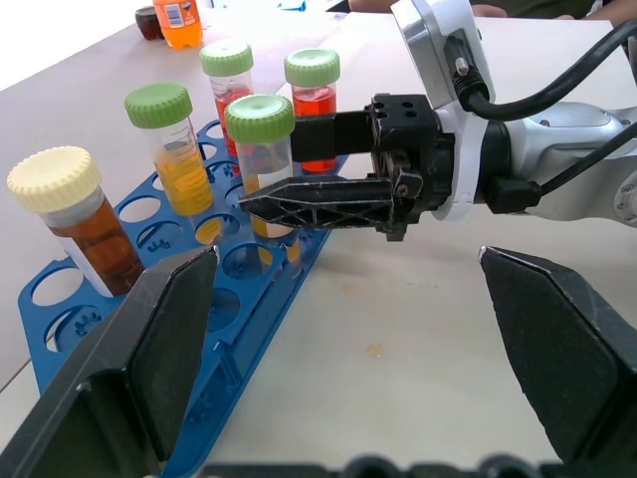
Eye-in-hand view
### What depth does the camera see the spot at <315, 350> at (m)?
0.232 metres.

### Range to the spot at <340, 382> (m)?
0.216 metres.

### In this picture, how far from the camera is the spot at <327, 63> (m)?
0.237 metres.

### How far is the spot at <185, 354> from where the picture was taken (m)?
0.079 metres.

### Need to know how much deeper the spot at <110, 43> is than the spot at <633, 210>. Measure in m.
0.487 metres.

